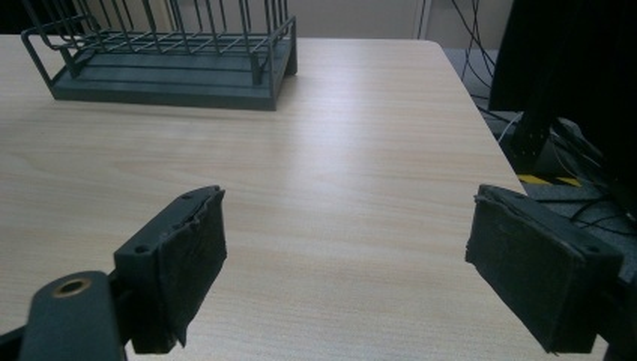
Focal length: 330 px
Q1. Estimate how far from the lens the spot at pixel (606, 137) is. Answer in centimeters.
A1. 110.0 centimetres

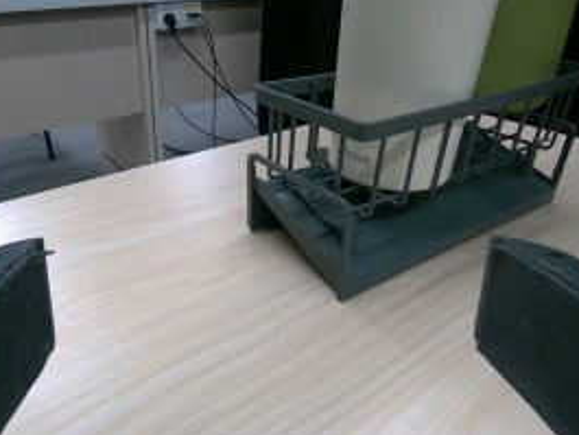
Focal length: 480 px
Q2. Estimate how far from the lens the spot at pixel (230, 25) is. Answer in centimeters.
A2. 166.7 centimetres

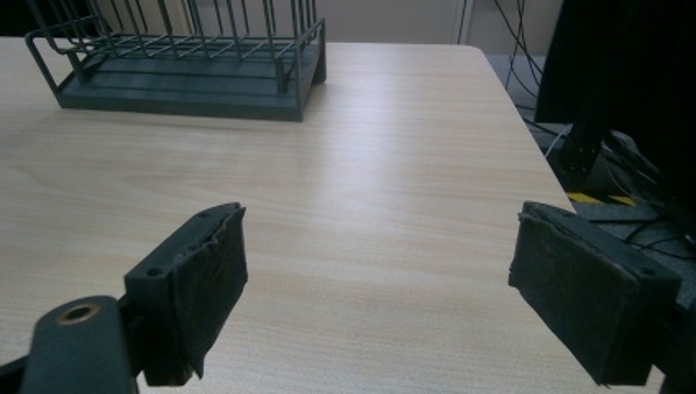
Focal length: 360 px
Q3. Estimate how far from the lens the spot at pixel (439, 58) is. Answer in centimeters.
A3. 42.9 centimetres

